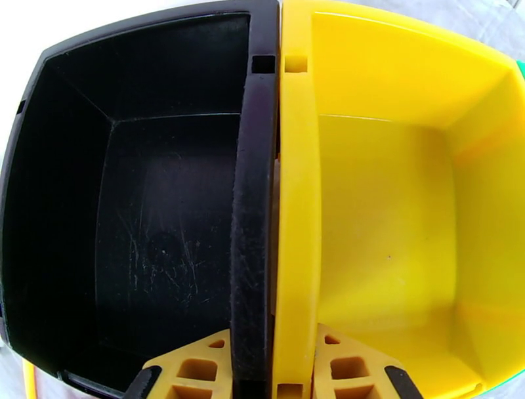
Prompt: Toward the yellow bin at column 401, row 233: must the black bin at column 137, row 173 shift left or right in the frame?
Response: Right

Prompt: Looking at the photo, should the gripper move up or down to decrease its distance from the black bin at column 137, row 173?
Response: Up

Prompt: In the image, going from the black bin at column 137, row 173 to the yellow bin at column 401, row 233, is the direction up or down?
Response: Down

